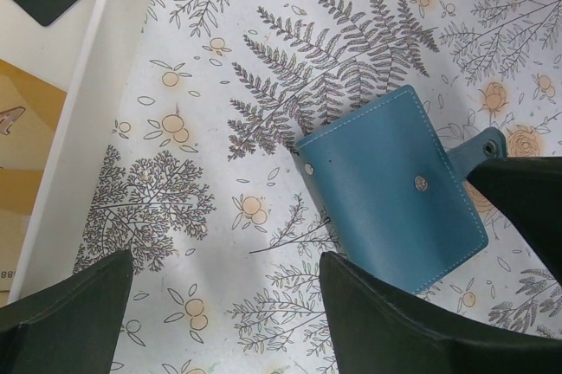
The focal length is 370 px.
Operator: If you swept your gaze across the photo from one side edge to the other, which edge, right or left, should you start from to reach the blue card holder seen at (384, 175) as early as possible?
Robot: Right
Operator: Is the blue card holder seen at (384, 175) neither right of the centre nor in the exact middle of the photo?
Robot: No
